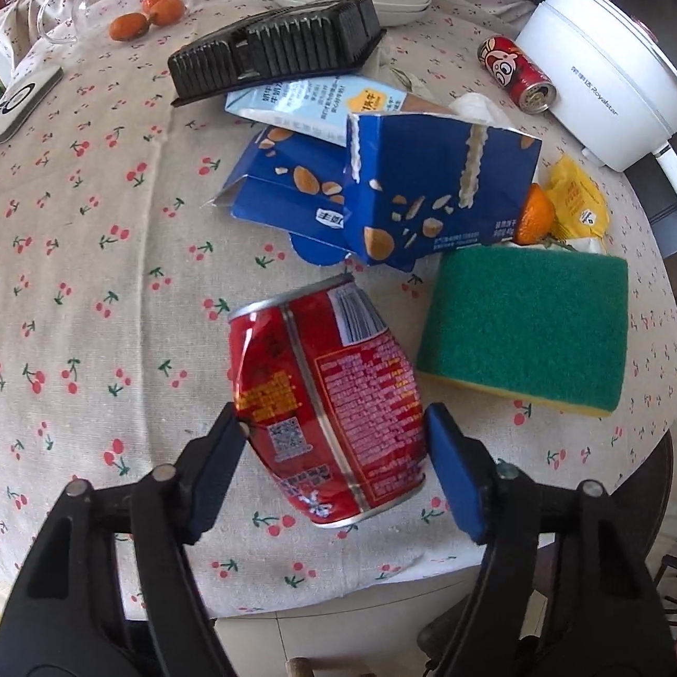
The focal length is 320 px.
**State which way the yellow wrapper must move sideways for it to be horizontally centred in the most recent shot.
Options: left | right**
left

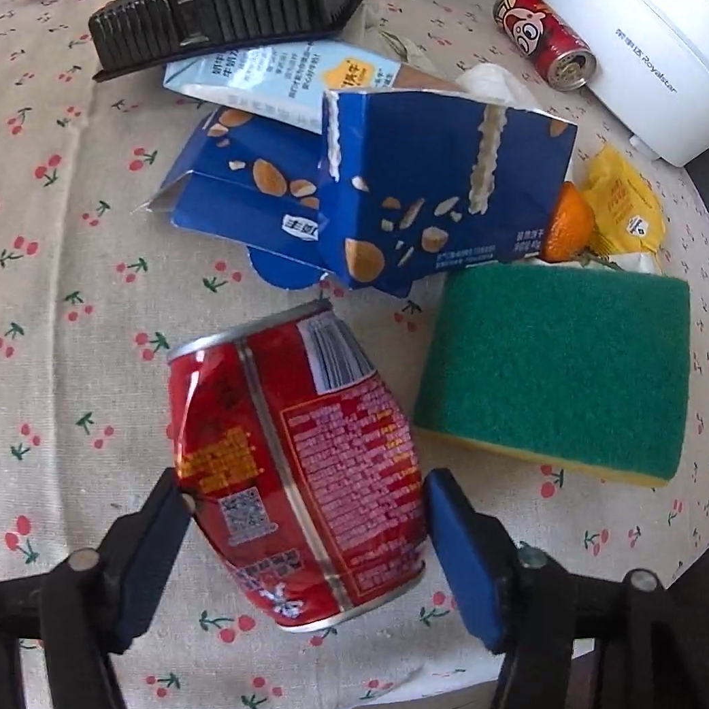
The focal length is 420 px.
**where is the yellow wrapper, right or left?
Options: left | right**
right

